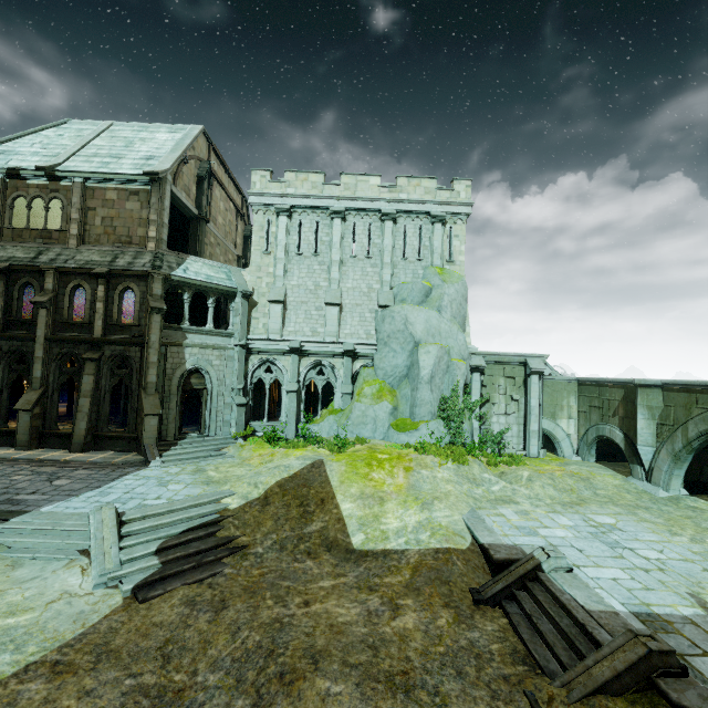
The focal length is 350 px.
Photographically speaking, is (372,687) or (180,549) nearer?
(372,687)

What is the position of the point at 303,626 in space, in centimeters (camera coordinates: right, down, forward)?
(-112, 608, 789)

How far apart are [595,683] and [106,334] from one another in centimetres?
2154

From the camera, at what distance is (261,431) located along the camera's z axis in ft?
69.9

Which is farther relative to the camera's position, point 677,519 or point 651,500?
point 651,500

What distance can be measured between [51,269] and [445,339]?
20824mm

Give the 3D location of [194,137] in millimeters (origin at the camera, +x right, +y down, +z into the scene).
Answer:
(-10181, -13775, 22547)

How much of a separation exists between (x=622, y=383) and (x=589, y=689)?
16082 mm

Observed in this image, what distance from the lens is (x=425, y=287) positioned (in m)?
20.9

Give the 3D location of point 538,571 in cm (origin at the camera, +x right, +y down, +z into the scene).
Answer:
(459, 542, 883)

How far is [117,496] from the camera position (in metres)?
12.5

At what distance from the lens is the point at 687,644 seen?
6.56m

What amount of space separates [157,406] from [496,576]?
16.0 m

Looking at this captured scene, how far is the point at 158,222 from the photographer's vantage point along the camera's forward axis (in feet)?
63.3

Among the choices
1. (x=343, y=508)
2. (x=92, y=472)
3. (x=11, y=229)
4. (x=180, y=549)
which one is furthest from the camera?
(x=11, y=229)

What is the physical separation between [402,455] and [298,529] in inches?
234

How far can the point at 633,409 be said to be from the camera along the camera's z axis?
17.3 m

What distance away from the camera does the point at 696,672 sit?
19.5ft

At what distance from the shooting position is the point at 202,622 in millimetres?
8094

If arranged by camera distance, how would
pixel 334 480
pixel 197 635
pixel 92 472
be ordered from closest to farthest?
pixel 197 635
pixel 334 480
pixel 92 472

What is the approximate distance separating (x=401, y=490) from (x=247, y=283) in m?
15.2

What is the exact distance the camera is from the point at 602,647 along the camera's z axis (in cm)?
632
